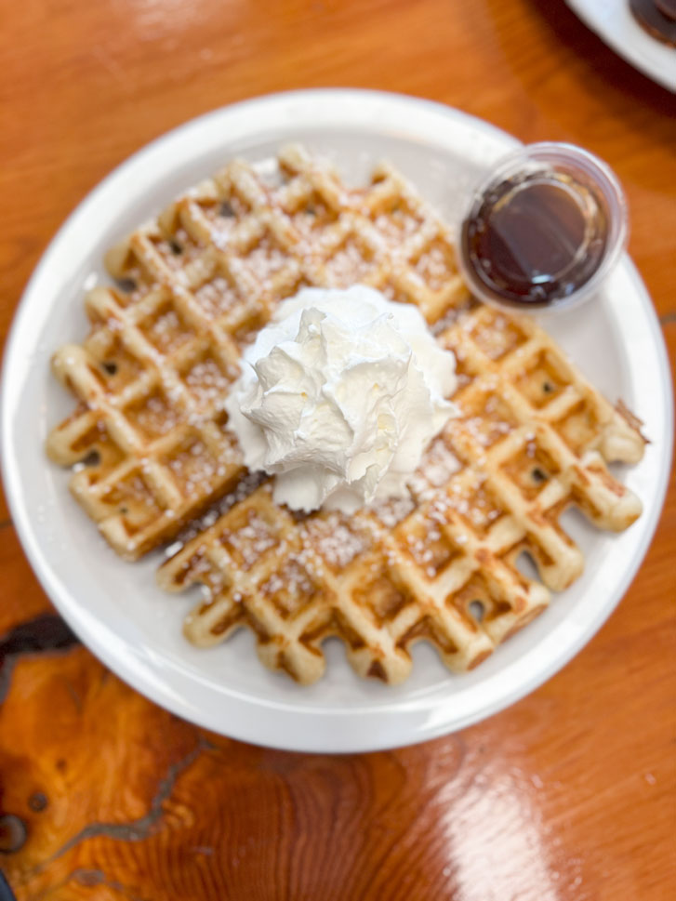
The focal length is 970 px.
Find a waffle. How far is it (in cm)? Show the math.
Position in the image: (457, 477)
Edge pixels: (303, 152), (457, 668)
Apparent size = sqrt((457 - 303)^2 + (668 - 152)^2) = 538 px
Real size: about 19.9 cm
Depth = focal length * real size / apparent size = 970 * 19.9 / 538 = 35.9 cm
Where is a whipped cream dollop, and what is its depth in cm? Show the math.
Position in the image: (340, 398)
Edge pixels: (273, 495), (407, 305)
Apparent size = sqrt((407 - 273)^2 + (495 - 305)^2) = 232 px
Real size: about 7.6 cm
Depth = focal length * real size / apparent size = 970 * 7.6 / 232 = 31.8 cm
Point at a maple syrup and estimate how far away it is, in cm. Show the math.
Position in the image: (541, 230)
Edge pixels: (474, 291), (604, 168)
Apparent size = sqrt((604 - 474)^2 + (291 - 168)^2) = 179 px
Real size: about 6.8 cm
Depth = focal length * real size / apparent size = 970 * 6.8 / 179 = 36.8 cm
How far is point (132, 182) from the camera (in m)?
0.378
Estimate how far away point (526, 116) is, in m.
0.407
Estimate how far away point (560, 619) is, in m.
0.364
